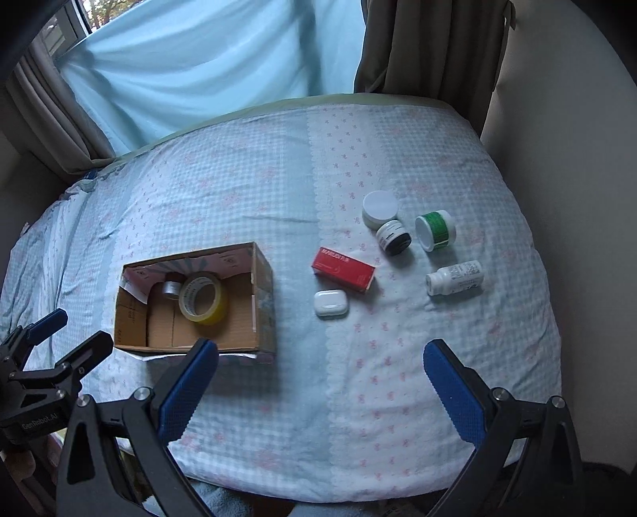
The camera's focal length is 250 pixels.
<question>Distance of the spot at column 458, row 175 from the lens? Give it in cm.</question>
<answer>roughly 47.3 centimetres</answer>
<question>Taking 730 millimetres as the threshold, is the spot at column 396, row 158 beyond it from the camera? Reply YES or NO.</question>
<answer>NO</answer>
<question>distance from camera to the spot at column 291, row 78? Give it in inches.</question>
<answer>roughly 29.2 inches</answer>
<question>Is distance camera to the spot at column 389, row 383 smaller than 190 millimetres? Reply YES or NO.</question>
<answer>NO</answer>
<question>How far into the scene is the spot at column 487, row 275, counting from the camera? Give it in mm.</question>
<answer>roughly 385 millimetres</answer>
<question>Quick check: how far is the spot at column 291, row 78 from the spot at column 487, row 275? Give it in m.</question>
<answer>roughly 0.950 metres</answer>
